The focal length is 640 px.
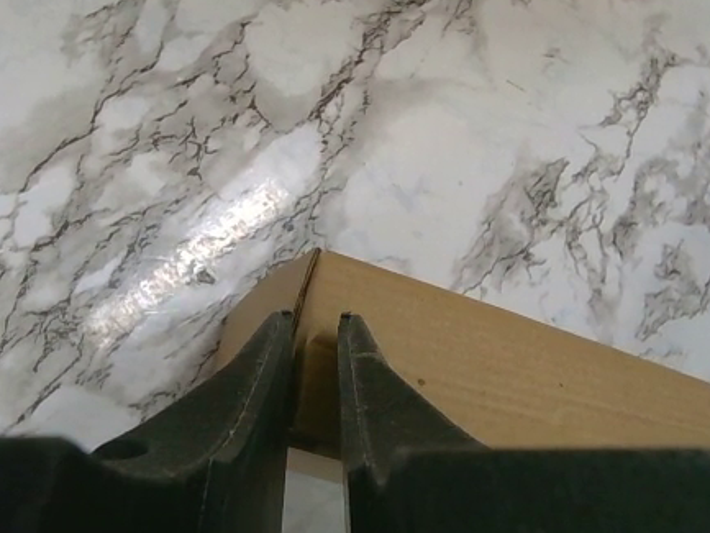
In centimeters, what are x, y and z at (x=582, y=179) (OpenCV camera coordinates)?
(12.3, -4.7, 34.9)

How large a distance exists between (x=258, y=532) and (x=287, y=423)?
0.040 meters

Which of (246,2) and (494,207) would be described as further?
(494,207)

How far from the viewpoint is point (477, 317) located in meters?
0.173

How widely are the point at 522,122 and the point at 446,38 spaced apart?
5.9 cm

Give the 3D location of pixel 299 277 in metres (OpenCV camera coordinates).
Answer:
(-0.014, 0.003, 0.165)

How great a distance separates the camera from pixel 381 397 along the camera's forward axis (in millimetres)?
95

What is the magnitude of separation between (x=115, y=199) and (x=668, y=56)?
1.178 feet

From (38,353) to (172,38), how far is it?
0.138 meters

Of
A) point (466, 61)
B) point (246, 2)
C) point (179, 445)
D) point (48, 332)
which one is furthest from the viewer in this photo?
point (466, 61)

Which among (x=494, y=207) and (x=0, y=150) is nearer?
(x=0, y=150)

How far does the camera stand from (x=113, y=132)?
243 millimetres

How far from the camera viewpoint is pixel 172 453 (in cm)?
7.2

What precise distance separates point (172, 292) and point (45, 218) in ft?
0.170

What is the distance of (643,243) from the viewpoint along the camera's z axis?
35.6 centimetres

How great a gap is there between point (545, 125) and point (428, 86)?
7.3cm

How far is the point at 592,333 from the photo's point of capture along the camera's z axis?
323mm

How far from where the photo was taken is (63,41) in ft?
0.798

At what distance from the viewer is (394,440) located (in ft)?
0.258

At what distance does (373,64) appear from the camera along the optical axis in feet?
1.005

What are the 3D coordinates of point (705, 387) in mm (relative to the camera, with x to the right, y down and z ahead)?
(105, 36, 195)

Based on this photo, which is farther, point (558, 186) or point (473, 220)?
point (558, 186)

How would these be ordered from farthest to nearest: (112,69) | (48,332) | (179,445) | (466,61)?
1. (466,61)
2. (112,69)
3. (48,332)
4. (179,445)
